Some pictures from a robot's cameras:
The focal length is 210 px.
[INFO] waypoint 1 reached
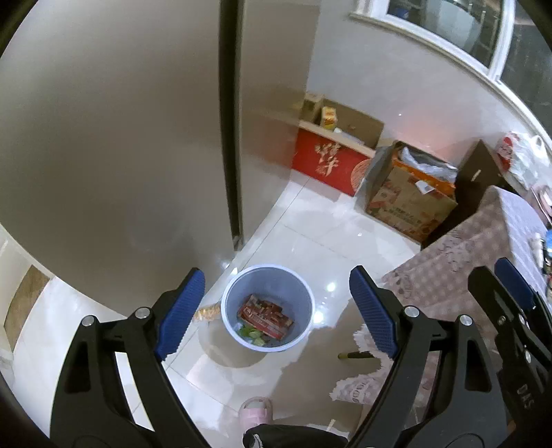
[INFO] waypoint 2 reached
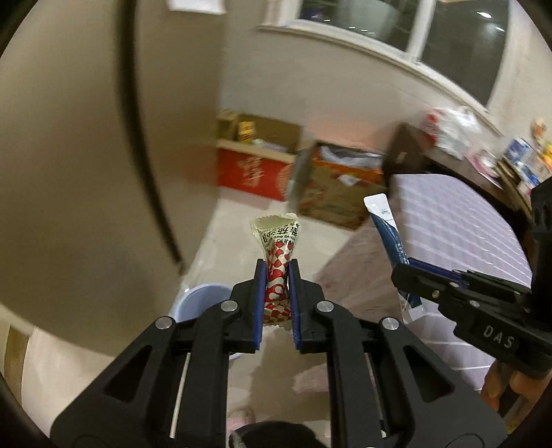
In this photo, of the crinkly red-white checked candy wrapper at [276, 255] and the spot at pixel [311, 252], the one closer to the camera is the crinkly red-white checked candy wrapper at [276, 255].
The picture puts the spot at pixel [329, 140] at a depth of 115.5 cm.
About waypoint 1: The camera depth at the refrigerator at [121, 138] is 20.4 cm.
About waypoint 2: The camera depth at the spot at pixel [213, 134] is 80.3 cm.
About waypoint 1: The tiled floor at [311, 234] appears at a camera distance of 97.5 cm.
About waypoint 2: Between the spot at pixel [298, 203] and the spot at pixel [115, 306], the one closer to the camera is the spot at pixel [115, 306].
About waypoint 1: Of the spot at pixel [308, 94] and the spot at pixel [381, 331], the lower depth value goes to the spot at pixel [381, 331].
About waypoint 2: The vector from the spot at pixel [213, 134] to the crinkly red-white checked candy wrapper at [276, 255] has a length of 81.1 cm.
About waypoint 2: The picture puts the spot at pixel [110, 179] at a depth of 31.3 cm.
